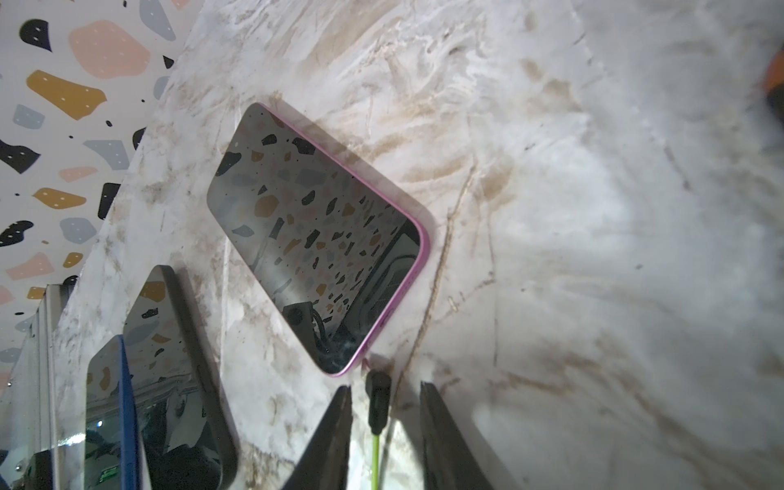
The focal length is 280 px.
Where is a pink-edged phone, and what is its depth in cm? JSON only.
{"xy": [333, 249], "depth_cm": 12.0}
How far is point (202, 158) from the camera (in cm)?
21.2
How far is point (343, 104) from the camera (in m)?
0.143
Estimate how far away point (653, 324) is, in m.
0.072
